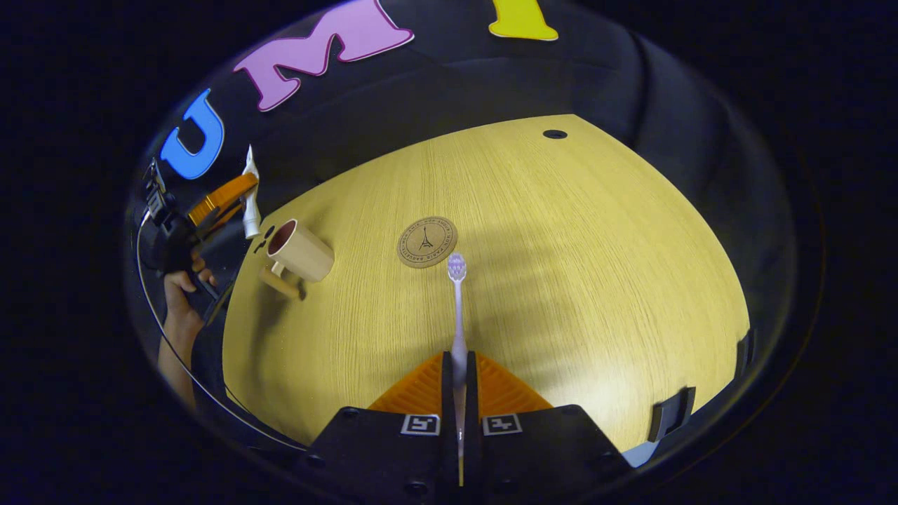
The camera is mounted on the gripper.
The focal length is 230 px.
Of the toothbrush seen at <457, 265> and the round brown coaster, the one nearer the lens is the toothbrush.
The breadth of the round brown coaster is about 3.6 inches.
